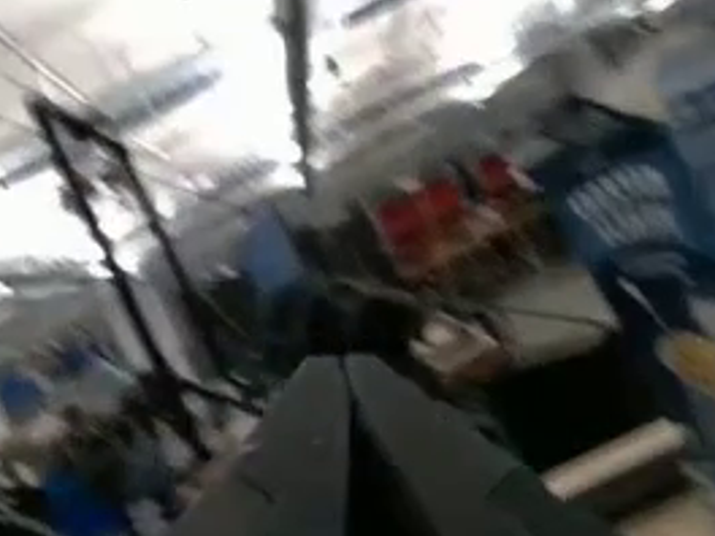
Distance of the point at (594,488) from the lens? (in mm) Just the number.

812

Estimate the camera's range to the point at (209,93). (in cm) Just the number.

476.9

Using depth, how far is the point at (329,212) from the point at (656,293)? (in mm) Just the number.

4244

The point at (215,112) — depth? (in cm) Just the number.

477.5

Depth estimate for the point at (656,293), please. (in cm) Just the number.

61.9

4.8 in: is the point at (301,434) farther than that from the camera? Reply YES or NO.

NO

